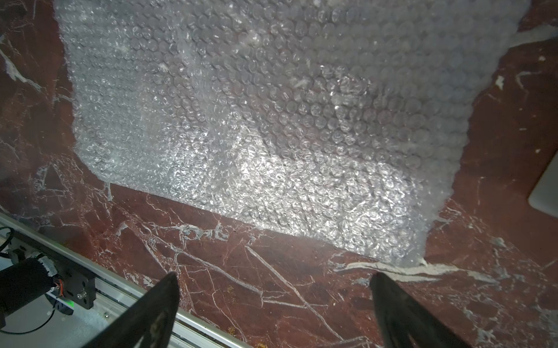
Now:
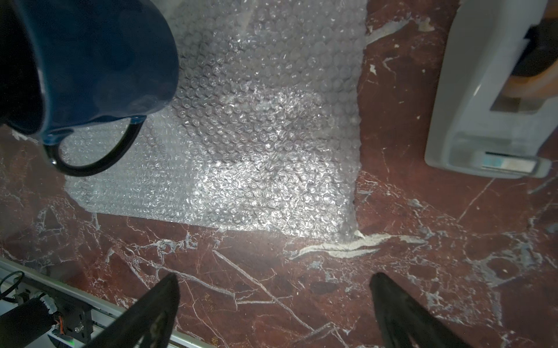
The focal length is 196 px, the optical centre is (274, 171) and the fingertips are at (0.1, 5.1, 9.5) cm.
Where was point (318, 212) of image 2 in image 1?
[384, 232]
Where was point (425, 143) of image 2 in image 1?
[536, 182]
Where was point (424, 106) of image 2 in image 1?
[548, 140]
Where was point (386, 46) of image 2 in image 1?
[529, 56]
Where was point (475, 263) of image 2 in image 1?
[544, 312]
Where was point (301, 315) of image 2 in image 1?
[333, 324]
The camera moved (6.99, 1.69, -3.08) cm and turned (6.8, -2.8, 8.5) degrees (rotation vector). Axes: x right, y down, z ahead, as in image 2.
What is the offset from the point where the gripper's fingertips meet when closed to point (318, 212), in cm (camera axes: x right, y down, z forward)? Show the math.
Same point in image 1: (384, 232)
Lens distortion: small
With the camera's turn undone = (384, 232) rotated by (-6.8, 2.8, -8.5) degrees = (412, 242)
Disparity in x = 412 - 318 = 94 px
Pixels from centre = 412 - 274 = 138 px
Depth = (focal length * move right - pixels from centre * move ahead) / disparity = (196 * 6.99 - 138 * (-3.08)) / 94 = (1370.04 - (-425.04)) / 94 = 1795.08 / 94 = 19.1 cm
Right of the camera ~ 4.3 cm
Down from the camera ~ 3.7 cm
From the fingertips = (right, down, depth) - fingertips = (4.3, 3.7, 19.1) - (0.1, 5.1, 9.5) = (4.2, -1.4, 9.6) cm
Between the fingers? no
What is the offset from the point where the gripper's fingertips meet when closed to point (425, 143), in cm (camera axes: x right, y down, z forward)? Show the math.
Same point in image 1: (536, 182)
Lens distortion: small
With the camera's turn undone = (536, 182) rotated by (-6.8, 2.8, -8.5) degrees = (566, 164)
Disparity in x = 566 - 425 = 141 px
Pixels from centre = 566 - 274 = 292 px
Depth = (focal length * move right - pixels from centre * move ahead) / disparity = (196 * 6.99 - 292 * (-3.08)) / 141 = (1370.04 - (-899.36)) / 141 = 2269.4 / 141 = 16.1 cm
Right of the camera ~ 12.5 cm
Down from the camera ~ -2.1 cm
From the fingertips = (right, down, depth) - fingertips = (12.5, -2.1, 16.1) - (0.1, 5.1, 9.5) = (12.4, -7.2, 6.6) cm
Between the fingers? no
